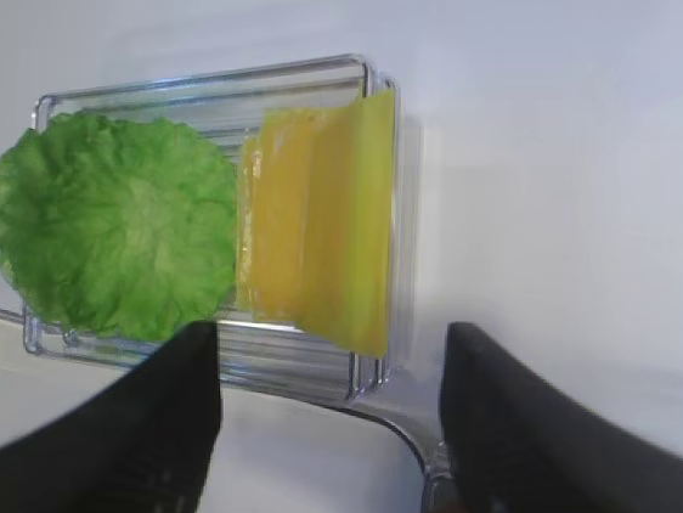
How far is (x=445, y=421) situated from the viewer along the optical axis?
11.8cm

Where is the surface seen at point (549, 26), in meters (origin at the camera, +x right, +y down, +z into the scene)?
(0.093, -0.103, 0.267)

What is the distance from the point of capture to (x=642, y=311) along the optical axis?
0.246 m

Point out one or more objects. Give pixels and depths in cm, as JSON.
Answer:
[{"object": "lettuce", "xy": [111, 232], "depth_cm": 32.4}, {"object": "cheese", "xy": [316, 237], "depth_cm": 25.9}]

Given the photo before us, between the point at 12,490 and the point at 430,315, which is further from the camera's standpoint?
the point at 430,315

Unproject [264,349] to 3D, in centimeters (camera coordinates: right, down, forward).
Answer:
(-4.0, 4.8, 30.9)

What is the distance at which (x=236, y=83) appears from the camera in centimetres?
32.7

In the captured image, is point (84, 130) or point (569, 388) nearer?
point (569, 388)

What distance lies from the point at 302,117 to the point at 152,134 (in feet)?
0.311

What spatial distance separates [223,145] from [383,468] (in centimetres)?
18.3

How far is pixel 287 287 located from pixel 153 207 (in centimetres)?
9.7

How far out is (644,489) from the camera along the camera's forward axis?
2.41 inches

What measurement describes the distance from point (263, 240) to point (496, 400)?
0.207m

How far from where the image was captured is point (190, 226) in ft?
1.021

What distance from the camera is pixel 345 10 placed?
31.3cm

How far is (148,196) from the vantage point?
0.322 meters

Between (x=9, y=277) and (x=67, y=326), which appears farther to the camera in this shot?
(x=67, y=326)

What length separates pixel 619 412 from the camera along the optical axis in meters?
0.249
